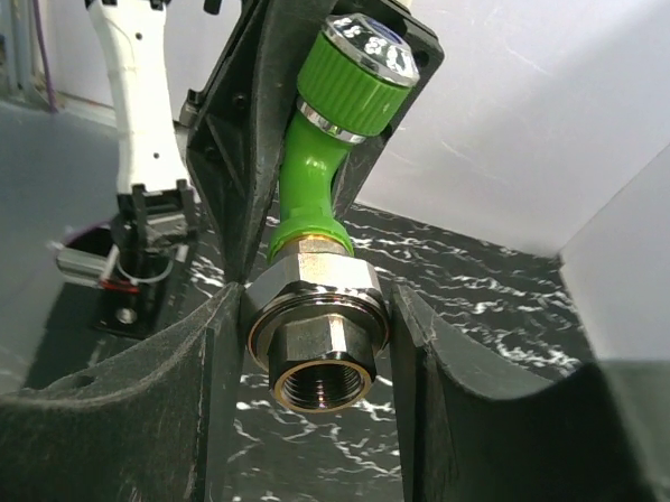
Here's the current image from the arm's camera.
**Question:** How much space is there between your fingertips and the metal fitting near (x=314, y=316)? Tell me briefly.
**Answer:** Distance from the fingertips to the metal fitting near (x=314, y=316): 2.8cm.

